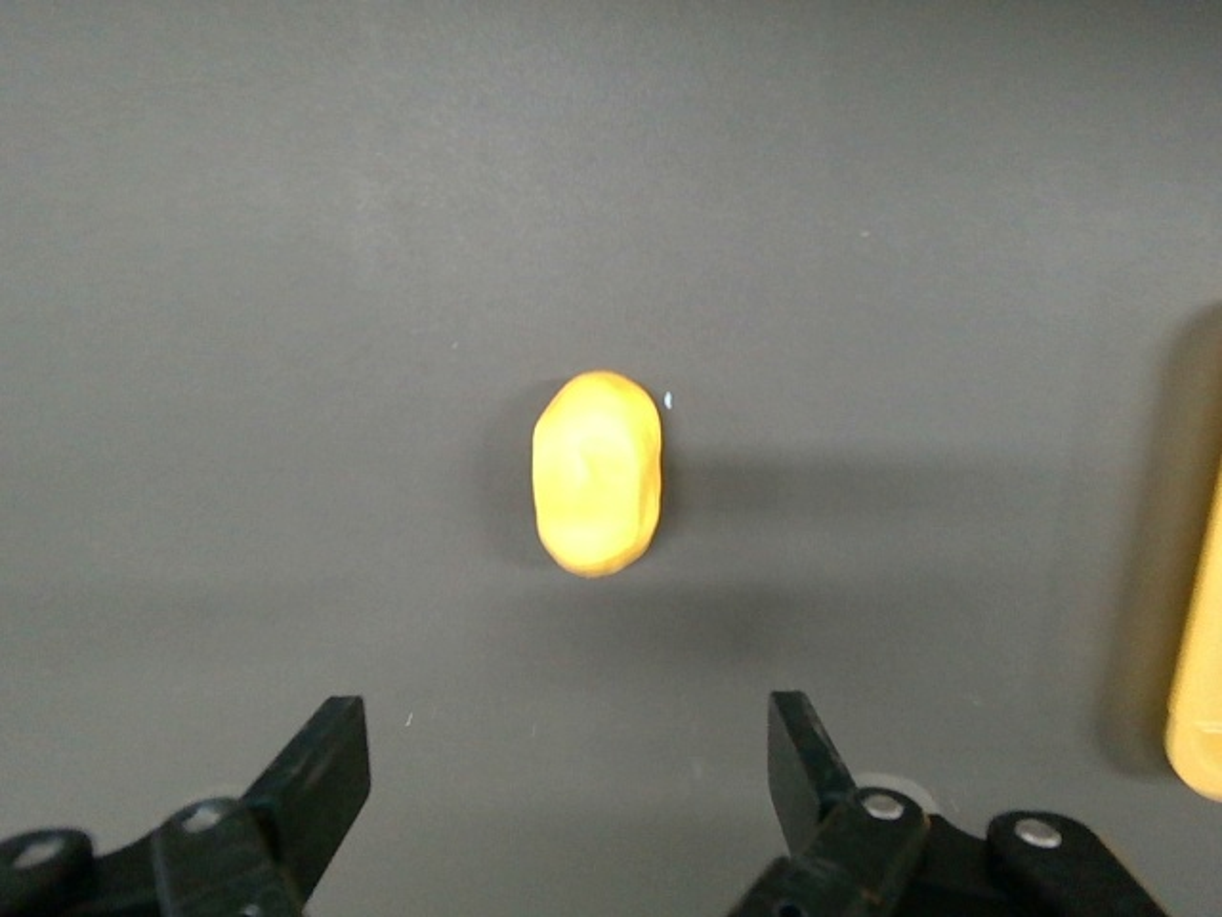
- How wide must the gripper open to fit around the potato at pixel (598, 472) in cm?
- 5.9 cm
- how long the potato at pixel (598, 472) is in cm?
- 9.3 cm
